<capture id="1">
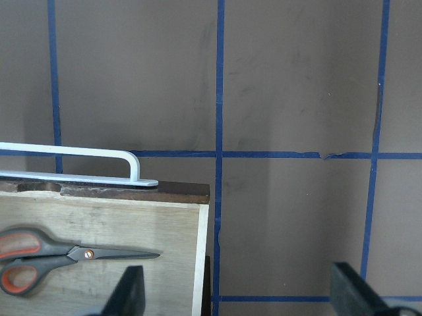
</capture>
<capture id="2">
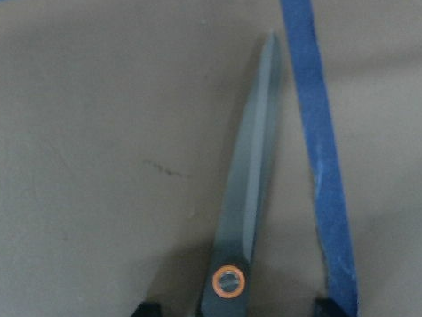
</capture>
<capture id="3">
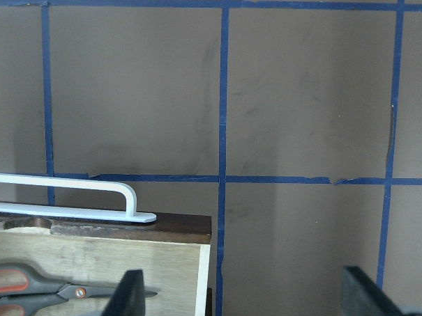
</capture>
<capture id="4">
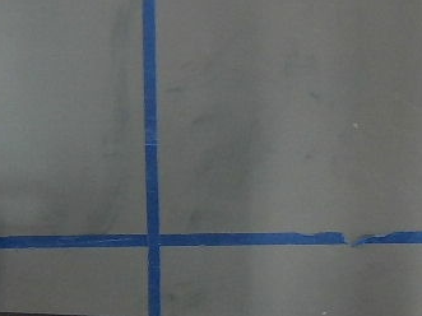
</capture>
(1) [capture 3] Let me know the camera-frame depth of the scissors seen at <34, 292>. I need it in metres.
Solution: ~0.345 m
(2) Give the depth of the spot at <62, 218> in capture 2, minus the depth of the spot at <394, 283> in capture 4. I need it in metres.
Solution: -0.348 m
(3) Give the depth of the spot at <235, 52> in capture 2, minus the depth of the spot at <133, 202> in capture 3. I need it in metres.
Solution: -0.173 m
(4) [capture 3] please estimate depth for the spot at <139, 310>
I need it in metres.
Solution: ~0.138 m
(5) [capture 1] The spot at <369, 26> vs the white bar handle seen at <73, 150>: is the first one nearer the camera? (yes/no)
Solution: no
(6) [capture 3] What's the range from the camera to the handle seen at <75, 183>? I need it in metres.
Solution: ~0.309 m
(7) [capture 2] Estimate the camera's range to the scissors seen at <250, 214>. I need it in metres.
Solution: ~0.139 m
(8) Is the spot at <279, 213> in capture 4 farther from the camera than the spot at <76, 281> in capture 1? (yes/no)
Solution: yes
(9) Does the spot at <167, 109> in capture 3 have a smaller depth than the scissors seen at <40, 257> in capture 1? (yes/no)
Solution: no
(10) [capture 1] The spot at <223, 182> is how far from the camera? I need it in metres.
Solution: ~0.471 m
